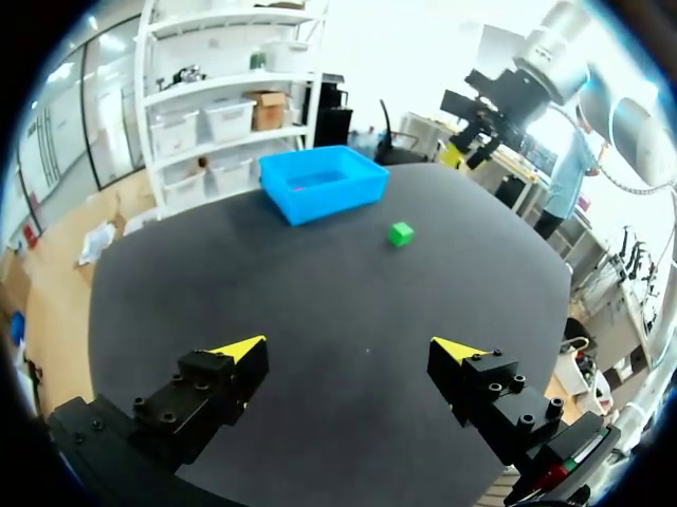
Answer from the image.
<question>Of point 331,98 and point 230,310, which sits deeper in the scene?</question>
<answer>point 331,98</answer>
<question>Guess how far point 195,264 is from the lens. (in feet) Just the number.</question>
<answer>0.9</answer>
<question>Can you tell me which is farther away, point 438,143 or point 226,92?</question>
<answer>point 438,143</answer>
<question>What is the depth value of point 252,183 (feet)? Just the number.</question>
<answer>4.8</answer>
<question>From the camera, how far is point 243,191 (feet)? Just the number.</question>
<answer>4.7</answer>
